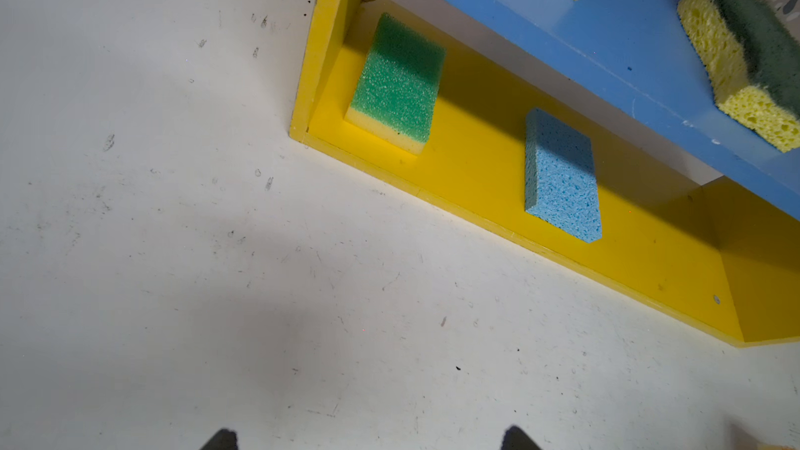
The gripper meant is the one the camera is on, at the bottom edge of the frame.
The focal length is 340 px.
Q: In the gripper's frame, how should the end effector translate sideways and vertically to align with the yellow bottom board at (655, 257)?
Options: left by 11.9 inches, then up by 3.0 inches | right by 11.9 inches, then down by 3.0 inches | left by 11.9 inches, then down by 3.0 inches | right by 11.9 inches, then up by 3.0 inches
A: right by 11.9 inches, then down by 3.0 inches
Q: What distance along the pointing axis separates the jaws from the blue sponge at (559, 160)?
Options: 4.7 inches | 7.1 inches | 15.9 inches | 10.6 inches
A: 10.6 inches
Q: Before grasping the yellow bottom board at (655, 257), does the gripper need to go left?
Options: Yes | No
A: No
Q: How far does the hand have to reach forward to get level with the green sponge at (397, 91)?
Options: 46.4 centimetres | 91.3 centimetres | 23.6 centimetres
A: 23.6 centimetres
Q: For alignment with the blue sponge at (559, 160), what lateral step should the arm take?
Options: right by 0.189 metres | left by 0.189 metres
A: right by 0.189 metres
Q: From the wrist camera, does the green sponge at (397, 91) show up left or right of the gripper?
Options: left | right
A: right
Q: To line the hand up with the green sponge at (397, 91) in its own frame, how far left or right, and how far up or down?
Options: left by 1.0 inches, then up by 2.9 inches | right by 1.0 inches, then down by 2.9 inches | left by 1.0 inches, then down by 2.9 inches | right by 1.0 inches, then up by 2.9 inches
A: right by 1.0 inches, then up by 2.9 inches
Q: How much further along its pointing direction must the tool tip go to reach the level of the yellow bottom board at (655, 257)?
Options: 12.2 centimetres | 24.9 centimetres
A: 24.9 centimetres
